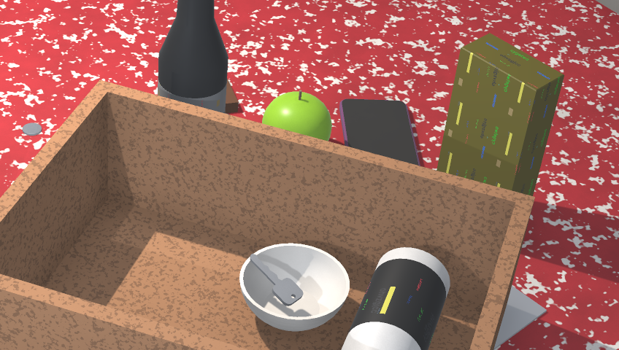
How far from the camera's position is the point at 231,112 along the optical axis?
4.196 feet

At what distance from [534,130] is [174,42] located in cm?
31.4

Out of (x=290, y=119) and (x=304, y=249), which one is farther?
(x=290, y=119)

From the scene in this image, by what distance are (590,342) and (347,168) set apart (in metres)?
0.25

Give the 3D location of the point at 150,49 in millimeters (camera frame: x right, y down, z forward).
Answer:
(-169, -133, 1354)

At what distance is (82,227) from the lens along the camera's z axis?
110.8cm

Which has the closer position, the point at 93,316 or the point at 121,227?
the point at 93,316

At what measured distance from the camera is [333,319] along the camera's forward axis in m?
1.06

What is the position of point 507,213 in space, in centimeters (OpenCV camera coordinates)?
(15.9, 3.1, 102.1)

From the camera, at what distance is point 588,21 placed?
4.873 feet

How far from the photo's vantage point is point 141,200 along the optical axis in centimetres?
114.0

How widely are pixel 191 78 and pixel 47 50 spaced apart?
315 millimetres

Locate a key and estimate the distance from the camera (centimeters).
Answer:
(280, 286), 104.1 centimeters

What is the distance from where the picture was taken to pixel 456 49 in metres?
1.41

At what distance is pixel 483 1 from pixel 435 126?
26.8 cm

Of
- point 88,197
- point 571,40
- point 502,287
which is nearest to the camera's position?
point 502,287

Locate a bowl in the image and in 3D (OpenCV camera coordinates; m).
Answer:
(309, 276), at (0.000, 0.086, 1.076)

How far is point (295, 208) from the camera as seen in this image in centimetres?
108.8

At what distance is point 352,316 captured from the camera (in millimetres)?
1061
